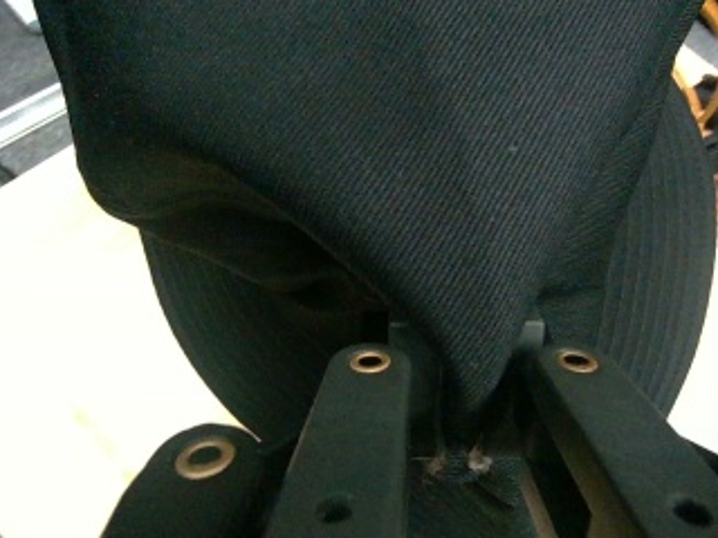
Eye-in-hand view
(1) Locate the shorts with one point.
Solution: I can't see the shorts here.
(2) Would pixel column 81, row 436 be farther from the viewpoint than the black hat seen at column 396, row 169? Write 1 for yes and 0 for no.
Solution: 1
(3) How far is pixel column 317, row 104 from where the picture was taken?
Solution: It's roughly 7.8 cm from the lens.
